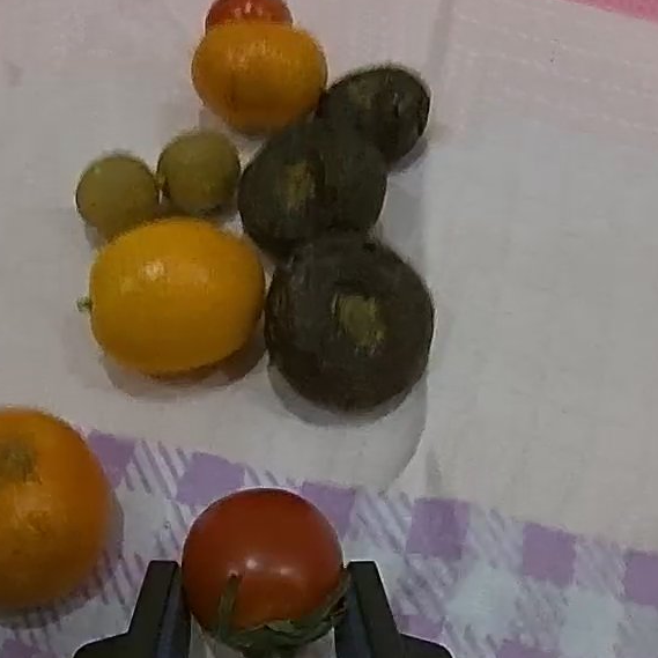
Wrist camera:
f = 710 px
Operator: How wide is the tomato, for grasping purposes, in inches? Digits only.
Robot: 1.1
Operator: Camera distance of the tomato, in inches? Digits only.
Robot: 4.3
